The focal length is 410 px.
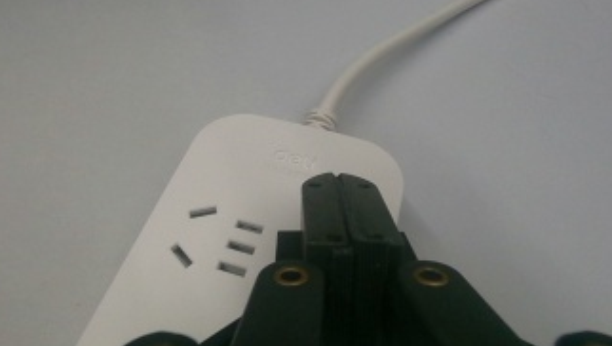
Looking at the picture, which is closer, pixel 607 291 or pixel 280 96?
pixel 607 291

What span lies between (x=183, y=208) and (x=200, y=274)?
0.023 meters

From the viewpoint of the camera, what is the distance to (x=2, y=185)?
0.162 meters

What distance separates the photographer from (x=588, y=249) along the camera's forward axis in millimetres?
156

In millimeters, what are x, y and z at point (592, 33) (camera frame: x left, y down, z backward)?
(-154, -75, -230)

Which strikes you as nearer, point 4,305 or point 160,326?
point 160,326

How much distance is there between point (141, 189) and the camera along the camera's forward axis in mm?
163

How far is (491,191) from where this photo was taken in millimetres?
169

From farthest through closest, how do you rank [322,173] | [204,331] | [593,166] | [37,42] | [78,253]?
[37,42] > [593,166] > [78,253] > [322,173] > [204,331]

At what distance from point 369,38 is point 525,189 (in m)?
0.107

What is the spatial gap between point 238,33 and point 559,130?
163 mm

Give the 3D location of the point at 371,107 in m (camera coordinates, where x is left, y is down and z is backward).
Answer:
(-0.030, -0.030, -0.194)

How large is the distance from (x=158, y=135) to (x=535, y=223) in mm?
158

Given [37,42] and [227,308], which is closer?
[227,308]

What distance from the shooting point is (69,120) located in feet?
0.599

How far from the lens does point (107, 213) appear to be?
0.156m

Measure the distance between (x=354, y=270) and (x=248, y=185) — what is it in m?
0.061

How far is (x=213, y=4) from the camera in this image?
23.5 cm

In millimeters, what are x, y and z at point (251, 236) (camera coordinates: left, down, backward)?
(16, 18, -119)

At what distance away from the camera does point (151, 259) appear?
0.114m

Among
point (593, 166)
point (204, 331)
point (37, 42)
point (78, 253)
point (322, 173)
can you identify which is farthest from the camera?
point (37, 42)

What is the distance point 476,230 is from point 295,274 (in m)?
0.108

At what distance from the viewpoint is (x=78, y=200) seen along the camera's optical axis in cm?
15.9
